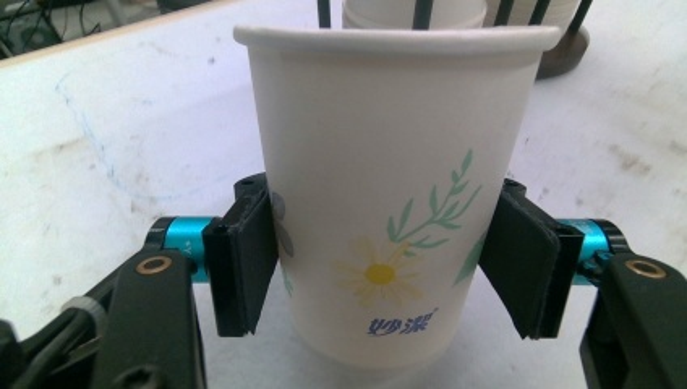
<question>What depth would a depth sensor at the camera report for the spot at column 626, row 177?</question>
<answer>About 16.4cm.</answer>
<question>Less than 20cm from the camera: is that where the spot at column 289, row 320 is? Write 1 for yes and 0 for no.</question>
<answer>1</answer>
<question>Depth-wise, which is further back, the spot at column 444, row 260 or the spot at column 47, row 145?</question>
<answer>The spot at column 47, row 145.</answer>
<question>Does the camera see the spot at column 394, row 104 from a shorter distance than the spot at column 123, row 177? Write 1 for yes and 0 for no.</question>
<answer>1</answer>
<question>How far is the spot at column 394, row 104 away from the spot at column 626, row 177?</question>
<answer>About 16.6cm.</answer>
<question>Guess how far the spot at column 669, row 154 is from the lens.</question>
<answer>About 17.4cm.</answer>
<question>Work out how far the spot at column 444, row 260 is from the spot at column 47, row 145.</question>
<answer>About 21.9cm.</answer>
